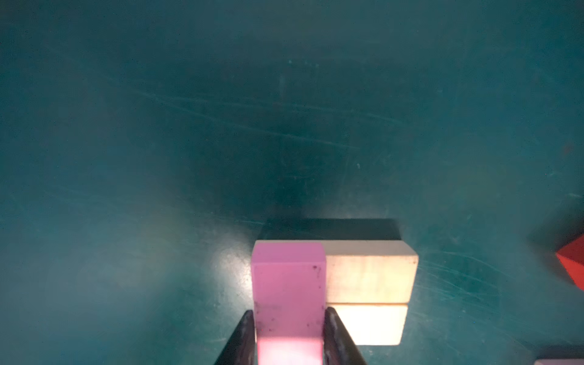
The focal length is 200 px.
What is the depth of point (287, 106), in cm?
8.9
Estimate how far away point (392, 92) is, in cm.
8.7
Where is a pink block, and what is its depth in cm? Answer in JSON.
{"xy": [289, 284], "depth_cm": 8.1}
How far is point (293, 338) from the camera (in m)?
0.086
